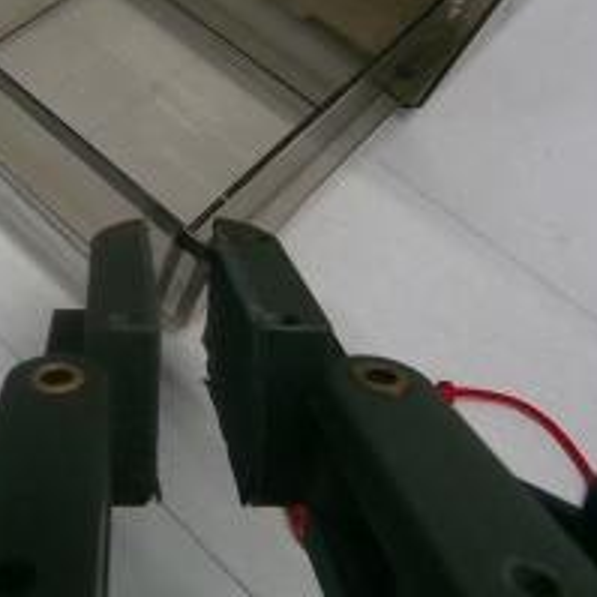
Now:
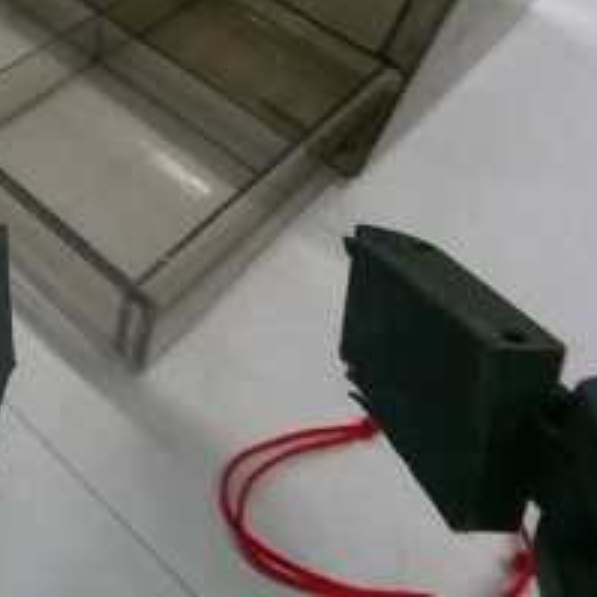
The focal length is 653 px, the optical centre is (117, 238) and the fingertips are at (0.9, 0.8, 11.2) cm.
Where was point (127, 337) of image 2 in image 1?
[171, 288]
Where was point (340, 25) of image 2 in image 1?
out of view
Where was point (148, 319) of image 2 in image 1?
[199, 269]
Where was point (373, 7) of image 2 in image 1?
out of view
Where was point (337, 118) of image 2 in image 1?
[410, 39]
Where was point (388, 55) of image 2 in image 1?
out of view
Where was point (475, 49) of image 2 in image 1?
out of view
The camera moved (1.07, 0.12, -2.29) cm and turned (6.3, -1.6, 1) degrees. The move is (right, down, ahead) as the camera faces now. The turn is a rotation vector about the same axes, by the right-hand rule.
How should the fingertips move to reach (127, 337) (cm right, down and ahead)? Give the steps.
Same point in image 1: (171, 288)
Lens distortion: small
Without the rotation = (171, 288) rotated by (-6.3, 1.6, -1) degrees = (192, 360)
Disparity in x = 192 - 127 = 65 px
Pixels from centre = 192 - 117 = 75 px
Depth = (focal length × move right - pixels from centre × move ahead) / disparity = (653 × 1.07 - 75 × (-2.29)) / 65 = (698.71 - (-171.75)) / 65 = 870.46 / 65 = 13.4 cm
Right of the camera = (x - centre x) × depth / focal length = (127 - 117) × 13.4 / 653 = 0.2 cm
Down from the camera = (y - centre y) × depth / focal length = (337 - 238) × 13.4 / 653 = 2.0 cm
From the fingertips = (right, down, depth) - fingertips = (0.2, 2.0, 13.4) - (0.9, 0.8, 11.2) = (-0.7, 1.2, 2.2) cm
Would the fingertips close on that exact spot? no
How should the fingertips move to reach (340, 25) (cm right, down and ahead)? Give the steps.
Same point in image 1: out of view, so can't triangulate
Estimated depth ≈ 16.0 cm
Right of the camera = (x - centre x) × depth / focal length = (340 - 117) × 16.0 / 653 = 5.5 cm
Down from the camera = (y - centre y) × depth / focal length = (25 - 238) × 16.0 / 653 = -5.2 cm
From the fingertips = (right, down, depth) - fingertips = (5.5, -5.2, 16.0) - (0.9, 0.8, 11.2) = (4.6, -6.0, 4.8) cm
Would the fingertips close on that exact spot? no
